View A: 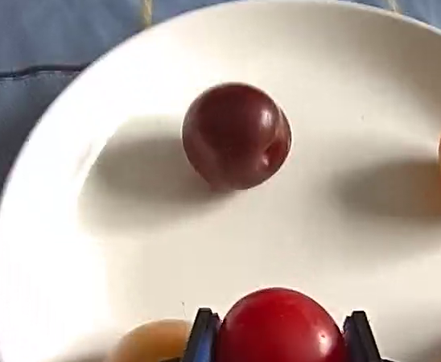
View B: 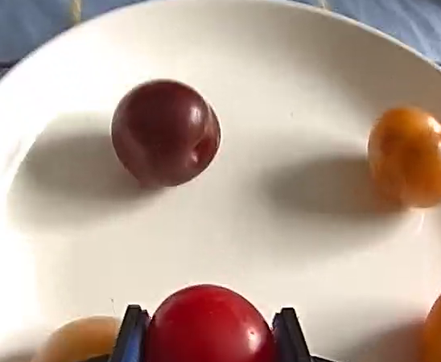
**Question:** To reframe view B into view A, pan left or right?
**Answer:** left

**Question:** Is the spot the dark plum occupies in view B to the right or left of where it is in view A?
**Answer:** left

